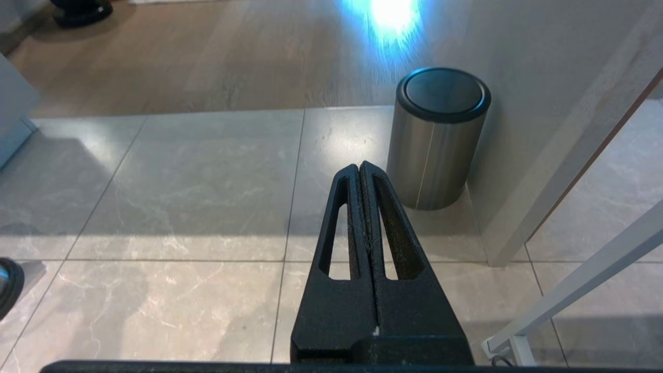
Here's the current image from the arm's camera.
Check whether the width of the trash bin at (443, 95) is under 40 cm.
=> Yes
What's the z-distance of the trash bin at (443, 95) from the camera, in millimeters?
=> 719 mm
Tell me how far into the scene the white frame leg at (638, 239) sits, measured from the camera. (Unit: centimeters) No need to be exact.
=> 30 cm
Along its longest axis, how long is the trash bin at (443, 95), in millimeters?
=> 349 mm
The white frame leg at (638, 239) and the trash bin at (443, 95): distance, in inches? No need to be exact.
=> 19 in
